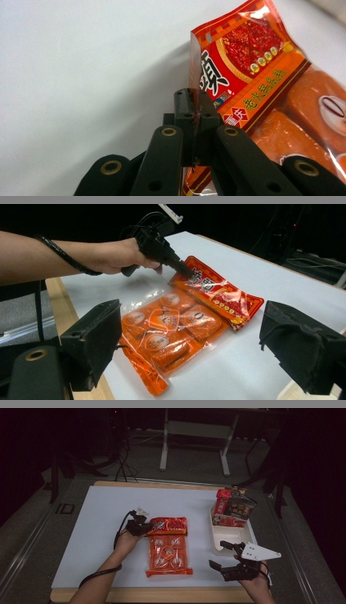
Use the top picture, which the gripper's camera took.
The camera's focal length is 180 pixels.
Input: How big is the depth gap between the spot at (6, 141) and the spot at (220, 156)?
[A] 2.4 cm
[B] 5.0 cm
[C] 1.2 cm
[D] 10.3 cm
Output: [B]
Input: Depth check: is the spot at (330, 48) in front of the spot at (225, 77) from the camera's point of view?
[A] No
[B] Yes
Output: [A]
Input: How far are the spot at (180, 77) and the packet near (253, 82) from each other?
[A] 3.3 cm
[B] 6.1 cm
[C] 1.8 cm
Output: [B]
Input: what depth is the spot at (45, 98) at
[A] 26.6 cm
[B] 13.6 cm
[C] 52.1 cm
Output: [B]
